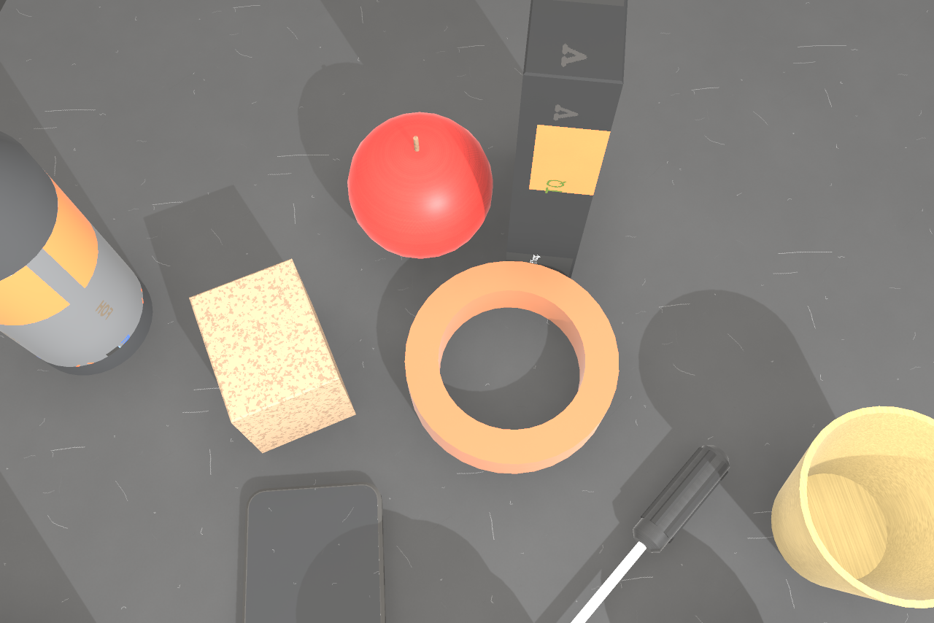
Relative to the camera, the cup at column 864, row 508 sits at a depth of forty-three centimetres.
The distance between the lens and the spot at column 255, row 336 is forty centimetres.
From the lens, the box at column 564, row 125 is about thirty-four centimetres away.
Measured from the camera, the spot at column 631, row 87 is fifty-three centimetres away.
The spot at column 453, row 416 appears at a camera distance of forty-three centimetres.
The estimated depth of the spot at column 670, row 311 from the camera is forty-seven centimetres.
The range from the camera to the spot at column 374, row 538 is forty-two centimetres.
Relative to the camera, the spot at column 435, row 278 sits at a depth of forty-eight centimetres.
